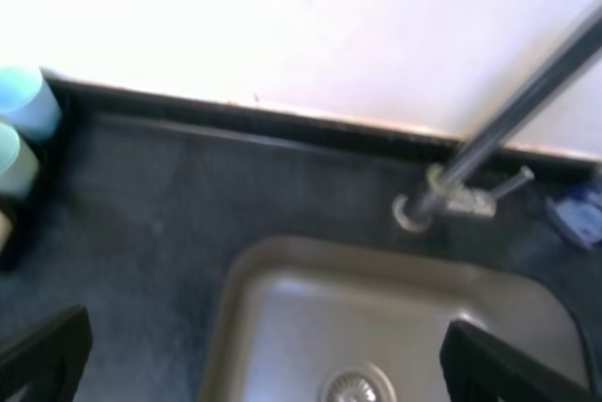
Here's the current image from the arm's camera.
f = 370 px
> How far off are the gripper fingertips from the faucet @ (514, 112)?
approx 0.280 m
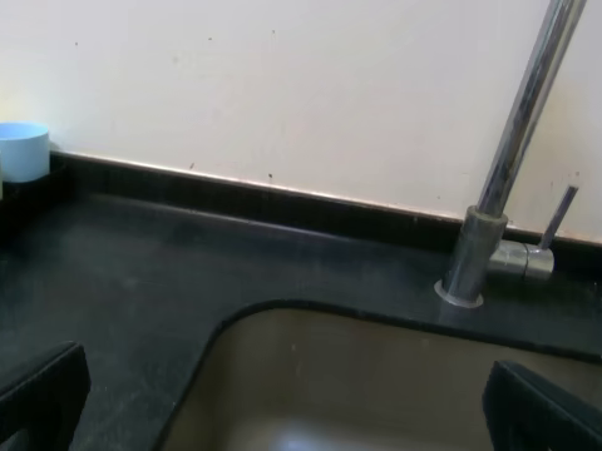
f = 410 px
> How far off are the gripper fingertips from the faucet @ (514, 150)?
approx 0.323 m
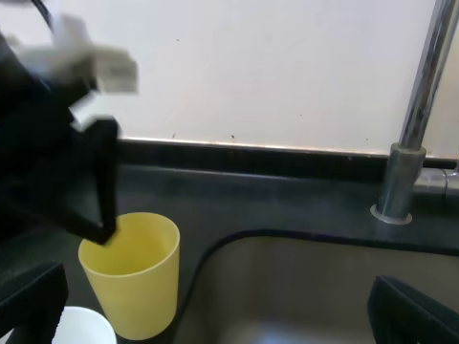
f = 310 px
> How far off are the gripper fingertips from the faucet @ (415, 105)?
approx 0.330 m
